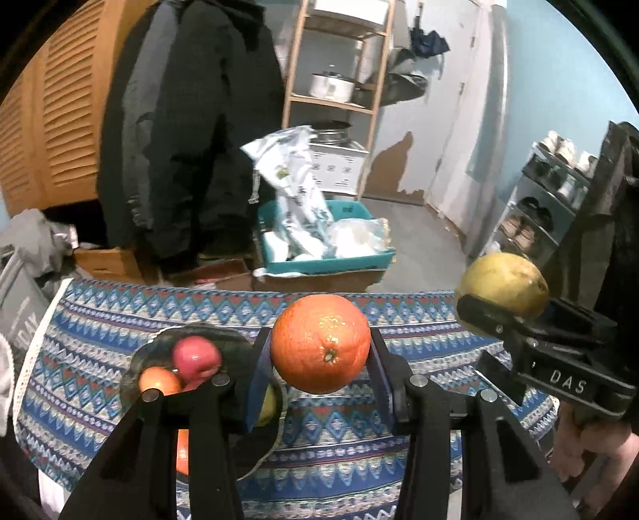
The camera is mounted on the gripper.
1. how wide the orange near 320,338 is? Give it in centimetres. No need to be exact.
4 cm, roughly.
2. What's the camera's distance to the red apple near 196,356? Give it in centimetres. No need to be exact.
The depth is 29 cm.
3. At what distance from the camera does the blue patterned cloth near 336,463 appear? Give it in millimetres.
Approximately 241 mm.
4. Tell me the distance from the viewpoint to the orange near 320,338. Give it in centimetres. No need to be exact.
About 9 cm.
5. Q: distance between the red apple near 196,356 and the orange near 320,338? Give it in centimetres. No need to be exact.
Straight line: 27 cm.
